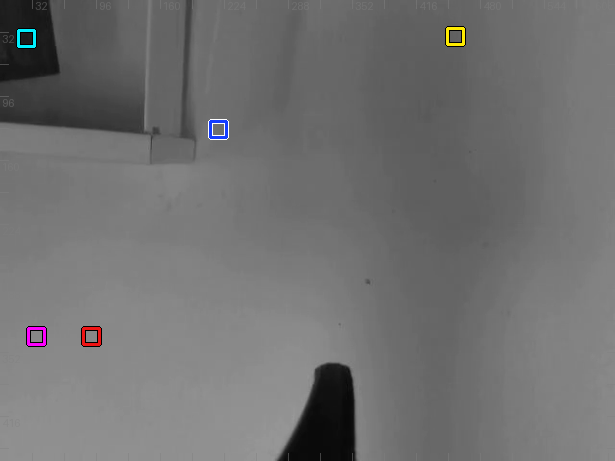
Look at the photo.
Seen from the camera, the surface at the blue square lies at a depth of 31.4 centimeters.
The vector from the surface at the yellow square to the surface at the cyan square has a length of 21.6 centimeters.
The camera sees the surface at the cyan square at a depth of 29.2 centimeters.
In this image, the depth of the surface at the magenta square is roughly 32.3 centimeters.
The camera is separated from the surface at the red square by 32.2 centimeters.
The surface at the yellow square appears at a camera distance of 30.6 centimeters.
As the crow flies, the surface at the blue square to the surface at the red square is 13.2 centimeters.
